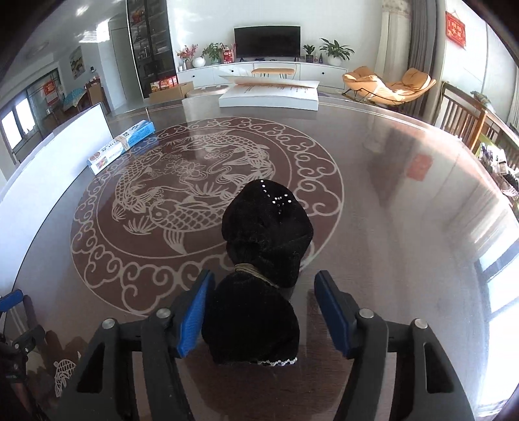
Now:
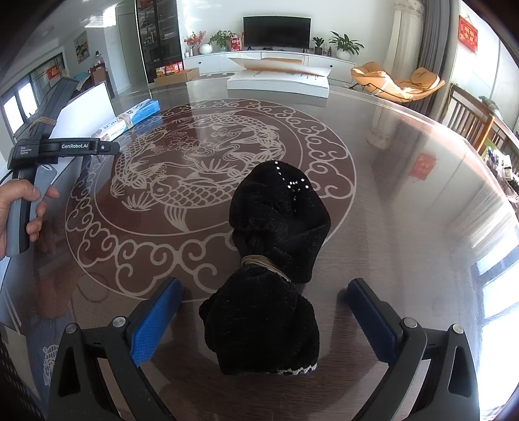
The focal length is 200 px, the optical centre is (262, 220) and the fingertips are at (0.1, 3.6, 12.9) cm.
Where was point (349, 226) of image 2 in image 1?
[336, 241]
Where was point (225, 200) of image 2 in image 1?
[219, 223]
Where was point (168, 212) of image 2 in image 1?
[167, 236]
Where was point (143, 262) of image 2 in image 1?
[147, 283]
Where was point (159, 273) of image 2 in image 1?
[162, 293]
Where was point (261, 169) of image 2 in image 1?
[249, 188]
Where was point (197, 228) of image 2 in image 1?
[193, 250]
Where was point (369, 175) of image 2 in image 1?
[358, 189]
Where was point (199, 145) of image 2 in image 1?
[193, 168]
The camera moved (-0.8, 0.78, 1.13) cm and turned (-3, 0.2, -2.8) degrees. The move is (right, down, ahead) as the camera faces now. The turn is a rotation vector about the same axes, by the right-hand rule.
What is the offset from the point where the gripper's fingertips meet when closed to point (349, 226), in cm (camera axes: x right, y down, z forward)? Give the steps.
Match in image 1: (336, 241)
Lens distortion: too large to triangulate
Estimated depth ≈ 14.1 cm
Right of the camera ≈ 6.6 cm
Down from the camera ≈ 0.4 cm
From the fingertips = (right, down, depth) - fingertips = (6.6, 0.4, 14.1) - (0.1, 3.6, 12.9) = (6.5, -3.2, 1.2) cm
Is that point where the fingertips would close? no
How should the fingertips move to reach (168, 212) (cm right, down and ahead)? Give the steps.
Match in image 1: (167, 236)
Lens distortion: small
Without the rotation = (167, 236) rotated by (3, -0.2, 2.8) degrees = (166, 221)
Shift in y = 221 - 212 = 9 px, too small to triangulate
Estimated depth ≈ 15.0 cm
Right of the camera ≈ -7.6 cm
Down from the camera ≈ -0.6 cm
From the fingertips = (right, down, depth) - fingertips = (-7.6, -0.6, 15.0) - (0.1, 3.6, 12.9) = (-7.7, -4.2, 2.1) cm
Is that point where the fingertips would close? no
